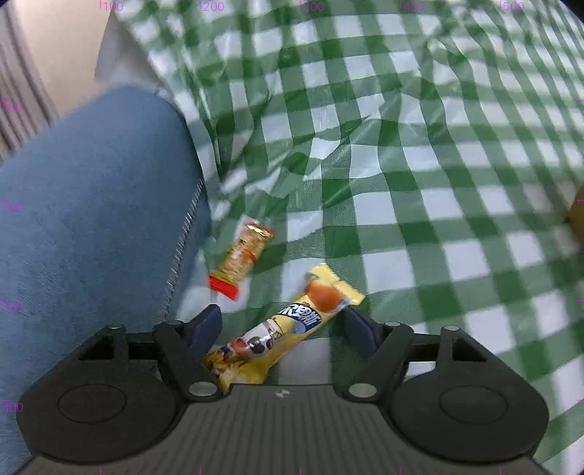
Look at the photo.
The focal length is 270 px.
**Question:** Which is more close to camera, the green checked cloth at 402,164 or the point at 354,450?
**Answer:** point at 354,450

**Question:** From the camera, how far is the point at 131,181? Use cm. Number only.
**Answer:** 14.6

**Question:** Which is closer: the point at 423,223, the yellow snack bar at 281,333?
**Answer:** yellow snack bar at 281,333

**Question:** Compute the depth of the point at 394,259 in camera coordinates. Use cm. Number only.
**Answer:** 18.0

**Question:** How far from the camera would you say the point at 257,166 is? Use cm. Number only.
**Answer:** 28.8

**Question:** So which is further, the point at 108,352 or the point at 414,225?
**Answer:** point at 414,225

